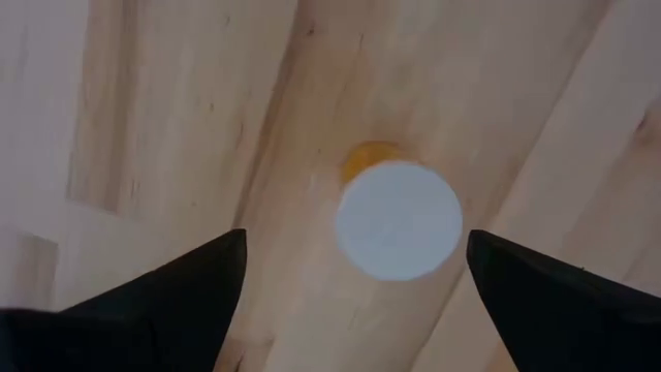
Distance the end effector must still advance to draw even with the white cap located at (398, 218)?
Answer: 11 mm forward.
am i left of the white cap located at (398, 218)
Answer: Yes
